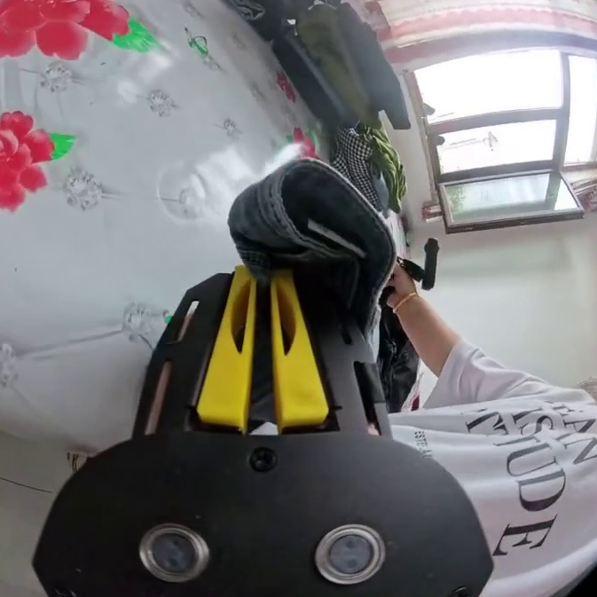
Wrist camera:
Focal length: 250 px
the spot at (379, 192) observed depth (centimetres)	72.2
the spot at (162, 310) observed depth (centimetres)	21.7
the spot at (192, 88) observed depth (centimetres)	23.4
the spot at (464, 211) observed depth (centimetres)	233.6
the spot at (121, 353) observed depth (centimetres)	17.7
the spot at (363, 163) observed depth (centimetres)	65.3
